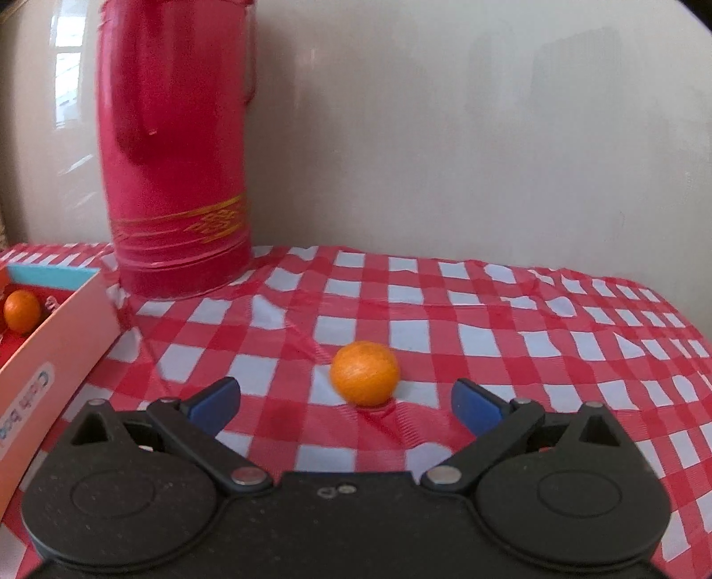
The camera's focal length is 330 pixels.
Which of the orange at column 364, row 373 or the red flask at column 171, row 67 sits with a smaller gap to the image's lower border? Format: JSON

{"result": "the orange"}

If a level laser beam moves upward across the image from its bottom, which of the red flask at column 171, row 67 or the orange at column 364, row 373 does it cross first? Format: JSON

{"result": "the orange"}

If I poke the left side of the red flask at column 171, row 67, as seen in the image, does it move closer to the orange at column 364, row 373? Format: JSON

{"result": "yes"}

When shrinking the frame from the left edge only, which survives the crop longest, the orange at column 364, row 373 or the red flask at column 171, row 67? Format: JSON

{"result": "the orange"}

